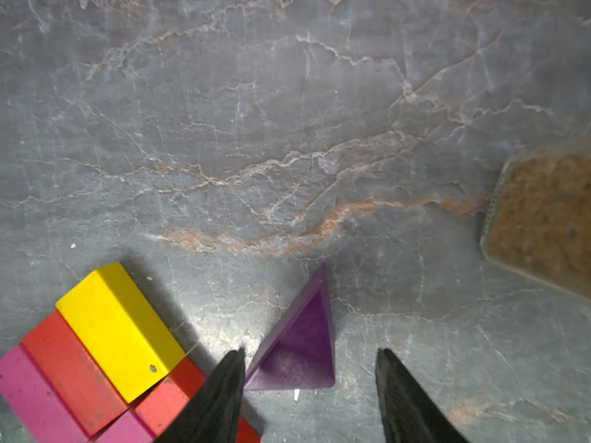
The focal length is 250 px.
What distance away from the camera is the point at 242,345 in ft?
0.447

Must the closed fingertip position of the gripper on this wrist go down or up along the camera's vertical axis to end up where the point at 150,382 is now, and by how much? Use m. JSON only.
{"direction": "down", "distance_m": 0.025}

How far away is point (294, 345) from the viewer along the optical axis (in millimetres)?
101

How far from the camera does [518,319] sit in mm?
114

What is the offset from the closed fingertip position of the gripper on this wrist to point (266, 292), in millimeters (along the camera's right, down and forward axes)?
(-21, -16, 37)

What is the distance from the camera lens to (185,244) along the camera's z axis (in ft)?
0.445

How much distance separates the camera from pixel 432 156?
0.371 ft

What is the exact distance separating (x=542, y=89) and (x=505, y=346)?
4.44 inches

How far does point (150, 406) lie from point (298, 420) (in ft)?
0.251

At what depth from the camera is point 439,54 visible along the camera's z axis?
10.9cm

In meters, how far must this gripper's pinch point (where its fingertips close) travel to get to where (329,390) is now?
0.051

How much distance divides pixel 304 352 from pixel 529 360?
0.113 m

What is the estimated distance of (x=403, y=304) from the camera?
12.2 centimetres

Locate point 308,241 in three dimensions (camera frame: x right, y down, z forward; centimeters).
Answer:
(0.7, 0.9, 12.6)

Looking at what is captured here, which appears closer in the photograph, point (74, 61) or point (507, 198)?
point (507, 198)

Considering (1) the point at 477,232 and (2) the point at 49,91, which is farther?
(2) the point at 49,91

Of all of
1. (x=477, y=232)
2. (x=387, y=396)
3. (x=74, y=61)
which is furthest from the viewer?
(x=74, y=61)

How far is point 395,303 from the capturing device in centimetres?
12.2

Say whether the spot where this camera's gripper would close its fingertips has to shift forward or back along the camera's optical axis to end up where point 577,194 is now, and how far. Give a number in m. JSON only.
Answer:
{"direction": "back", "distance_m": 0.025}

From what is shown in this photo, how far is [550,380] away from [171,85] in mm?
232

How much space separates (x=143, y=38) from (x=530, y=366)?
244 millimetres

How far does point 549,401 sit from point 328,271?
12.5cm

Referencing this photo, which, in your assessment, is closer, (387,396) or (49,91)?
(387,396)

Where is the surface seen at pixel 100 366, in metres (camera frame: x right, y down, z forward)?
(-0.100, 0.070, 0.134)

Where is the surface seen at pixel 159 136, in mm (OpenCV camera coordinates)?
(-69, -41, 132)

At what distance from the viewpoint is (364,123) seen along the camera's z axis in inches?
4.58

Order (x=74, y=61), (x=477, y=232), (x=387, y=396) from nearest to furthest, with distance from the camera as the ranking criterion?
(x=387, y=396)
(x=477, y=232)
(x=74, y=61)
